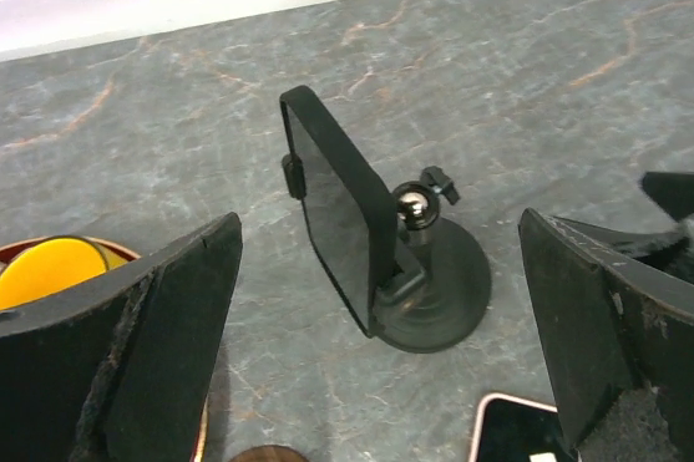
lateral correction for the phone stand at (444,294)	Right 47 mm.
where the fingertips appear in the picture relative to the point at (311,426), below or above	Above.
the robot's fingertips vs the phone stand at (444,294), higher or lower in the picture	Higher.
